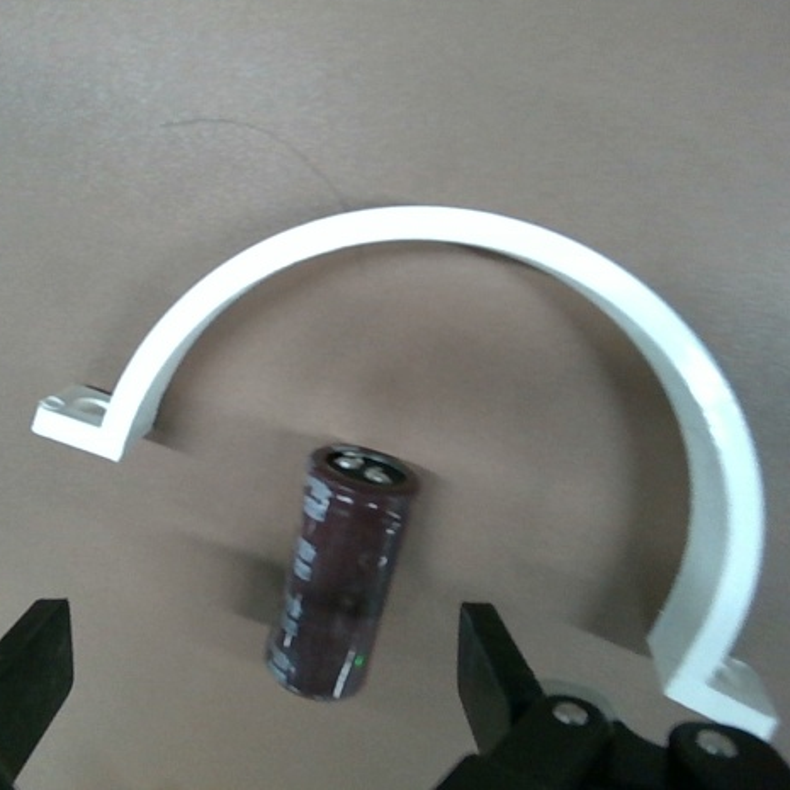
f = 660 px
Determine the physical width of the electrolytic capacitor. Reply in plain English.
The electrolytic capacitor measures 26 millimeters across.
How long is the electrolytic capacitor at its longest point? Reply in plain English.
A ruler laid along the electrolytic capacitor would read about 67 millimeters.
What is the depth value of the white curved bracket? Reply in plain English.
The photo places the white curved bracket at a depth of 141 millimeters.
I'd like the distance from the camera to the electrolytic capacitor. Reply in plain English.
The camera is separated from the electrolytic capacitor by 166 millimeters.
